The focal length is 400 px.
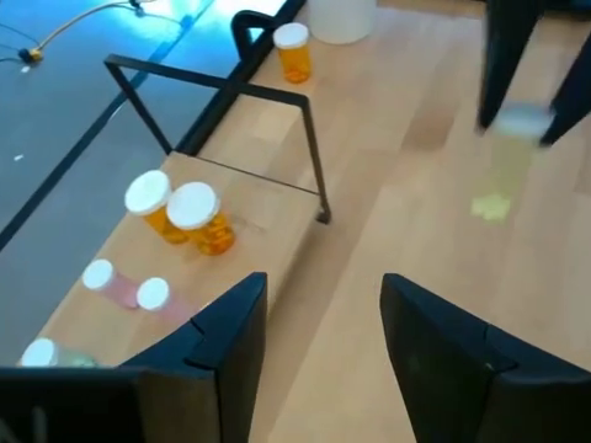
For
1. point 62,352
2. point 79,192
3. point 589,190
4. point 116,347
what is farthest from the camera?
point 79,192

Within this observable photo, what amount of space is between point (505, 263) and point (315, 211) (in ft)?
0.633

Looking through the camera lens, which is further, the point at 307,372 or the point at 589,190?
the point at 589,190

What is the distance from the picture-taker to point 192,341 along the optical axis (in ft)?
0.220

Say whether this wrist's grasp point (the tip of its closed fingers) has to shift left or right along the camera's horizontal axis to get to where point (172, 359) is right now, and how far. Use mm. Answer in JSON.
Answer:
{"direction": "left", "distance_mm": 27}

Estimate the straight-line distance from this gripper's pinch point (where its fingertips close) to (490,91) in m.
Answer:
0.142

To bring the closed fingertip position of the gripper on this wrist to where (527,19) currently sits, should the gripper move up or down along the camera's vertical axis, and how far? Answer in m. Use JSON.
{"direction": "up", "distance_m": 0.103}

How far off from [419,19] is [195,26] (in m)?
1.918

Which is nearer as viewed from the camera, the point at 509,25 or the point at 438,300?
the point at 438,300

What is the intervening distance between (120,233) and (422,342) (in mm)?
406

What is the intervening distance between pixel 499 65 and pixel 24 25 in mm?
3139

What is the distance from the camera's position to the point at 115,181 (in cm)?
168.3

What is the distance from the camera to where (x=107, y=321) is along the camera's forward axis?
37.4cm

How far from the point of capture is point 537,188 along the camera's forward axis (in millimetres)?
428

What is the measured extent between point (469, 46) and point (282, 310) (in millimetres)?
448

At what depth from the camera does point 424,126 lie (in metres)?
0.495

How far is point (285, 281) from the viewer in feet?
1.252

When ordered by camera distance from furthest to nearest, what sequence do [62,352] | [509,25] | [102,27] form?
[102,27]
[62,352]
[509,25]

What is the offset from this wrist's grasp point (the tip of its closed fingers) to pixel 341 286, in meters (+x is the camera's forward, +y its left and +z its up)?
(0.296, -0.038, -0.046)

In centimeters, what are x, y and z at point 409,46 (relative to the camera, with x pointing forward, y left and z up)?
(57.6, -16.4, 25.2)

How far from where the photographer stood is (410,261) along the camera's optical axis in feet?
1.339

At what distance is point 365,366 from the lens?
0.363 m

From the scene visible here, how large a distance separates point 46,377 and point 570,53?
65.9 centimetres

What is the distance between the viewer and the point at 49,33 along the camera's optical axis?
2377 millimetres

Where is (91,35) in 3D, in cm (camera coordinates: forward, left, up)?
(229.9, 119.0, 108.9)

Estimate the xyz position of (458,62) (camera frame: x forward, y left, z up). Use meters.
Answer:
(0.544, -0.222, 0.217)

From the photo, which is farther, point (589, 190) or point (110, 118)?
point (110, 118)
